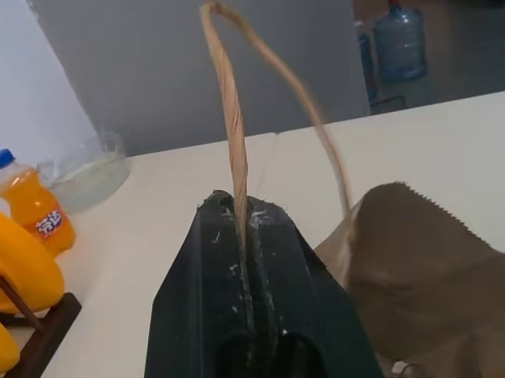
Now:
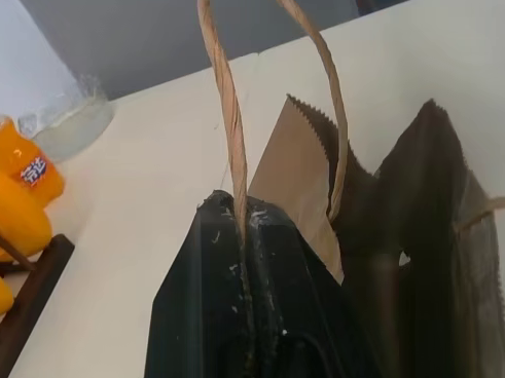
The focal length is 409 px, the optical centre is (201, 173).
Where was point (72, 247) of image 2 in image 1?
[79, 306]
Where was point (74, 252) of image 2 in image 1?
[81, 311]
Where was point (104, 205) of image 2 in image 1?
[115, 266]
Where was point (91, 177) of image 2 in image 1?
[103, 234]
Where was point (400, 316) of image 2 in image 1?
out of view
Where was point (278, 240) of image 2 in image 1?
on the gripper
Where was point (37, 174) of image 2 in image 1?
[52, 226]
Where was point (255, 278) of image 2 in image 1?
on the gripper
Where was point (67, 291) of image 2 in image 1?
[71, 353]
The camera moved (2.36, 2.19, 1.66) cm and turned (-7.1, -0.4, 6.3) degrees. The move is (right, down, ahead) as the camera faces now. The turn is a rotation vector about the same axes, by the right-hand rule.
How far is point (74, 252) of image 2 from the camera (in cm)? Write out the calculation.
Match in image 1: (81, 311)
Lens distortion: small
With the camera's turn undone = (81, 311) rotated by (7.1, 0.4, -6.3) degrees = (101, 268)
Shift in x = 101 - 74 = 27 px
Pixels from centre = 101 - 201 = -100 px
Depth = (focal length * move right - pixels from centre * move ahead) / shift = (409 * 2.36 - (-100) * 1.66) / 27 = (965.24 - (-166)) / 27 = 1131.24 / 27 = 41.9 cm
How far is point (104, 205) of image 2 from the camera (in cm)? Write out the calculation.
Match in image 1: (115, 266)
Lens distortion: small
With the camera's turn undone = (115, 266) rotated by (7.1, 0.4, -6.3) degrees = (128, 222)
Shift in x = 128 - 104 = 24 px
Pixels from centre = 128 - 201 = -73 px
Depth = (focal length * move right - pixels from centre * move ahead) / shift = (409 * 2.36 - (-73) * 1.66) / 24 = (965.24 - (-121.18)) / 24 = 1086.42 / 24 = 45.3 cm
